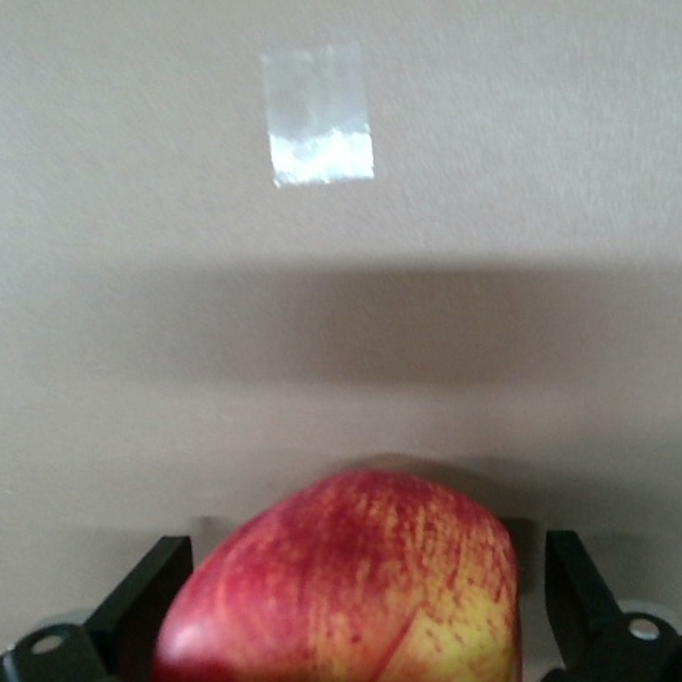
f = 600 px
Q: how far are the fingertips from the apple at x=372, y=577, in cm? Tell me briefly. My estimate: 6.8 centimeters.
